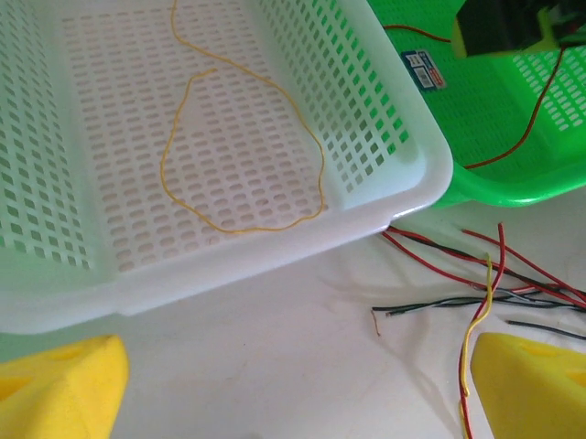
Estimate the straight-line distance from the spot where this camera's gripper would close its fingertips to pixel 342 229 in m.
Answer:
0.103

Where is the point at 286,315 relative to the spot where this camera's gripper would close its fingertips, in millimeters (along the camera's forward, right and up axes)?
(177, -7, -38)

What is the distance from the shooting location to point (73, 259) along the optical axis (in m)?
0.228

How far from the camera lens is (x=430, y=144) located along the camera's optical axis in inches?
8.80

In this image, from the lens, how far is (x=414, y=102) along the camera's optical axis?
0.765 ft

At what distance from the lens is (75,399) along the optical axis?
0.245 ft

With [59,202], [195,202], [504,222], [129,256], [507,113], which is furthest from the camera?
[507,113]

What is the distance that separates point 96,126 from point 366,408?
30.4 centimetres

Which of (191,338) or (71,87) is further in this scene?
(71,87)

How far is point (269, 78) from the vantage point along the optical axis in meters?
0.344

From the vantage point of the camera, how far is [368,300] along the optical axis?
0.286 meters

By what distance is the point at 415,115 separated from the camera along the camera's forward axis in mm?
232

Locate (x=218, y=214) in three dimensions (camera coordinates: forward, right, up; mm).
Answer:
(285, -59, 4)

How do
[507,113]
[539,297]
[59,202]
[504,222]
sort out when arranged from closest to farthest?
[59,202], [539,297], [504,222], [507,113]

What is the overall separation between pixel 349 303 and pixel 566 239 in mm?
232

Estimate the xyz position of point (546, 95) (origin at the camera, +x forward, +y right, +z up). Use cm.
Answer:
(38.0, 26.9, 13.2)

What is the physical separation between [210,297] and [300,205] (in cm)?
10.3

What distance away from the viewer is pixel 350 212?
0.195 meters

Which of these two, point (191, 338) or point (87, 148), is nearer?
point (191, 338)

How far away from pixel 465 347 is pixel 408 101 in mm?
189

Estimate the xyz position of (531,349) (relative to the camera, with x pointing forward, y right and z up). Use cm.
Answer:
(8.0, 5.3, -2.9)

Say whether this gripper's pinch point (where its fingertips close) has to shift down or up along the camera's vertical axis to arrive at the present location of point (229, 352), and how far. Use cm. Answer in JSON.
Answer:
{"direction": "down", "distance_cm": 6.0}

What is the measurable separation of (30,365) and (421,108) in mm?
232

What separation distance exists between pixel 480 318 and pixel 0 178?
31.8cm

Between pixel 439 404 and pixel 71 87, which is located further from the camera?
pixel 71 87

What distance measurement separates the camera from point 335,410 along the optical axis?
25.2cm

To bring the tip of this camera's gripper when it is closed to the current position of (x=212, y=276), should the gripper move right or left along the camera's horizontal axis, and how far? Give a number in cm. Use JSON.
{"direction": "left", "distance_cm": 3.9}
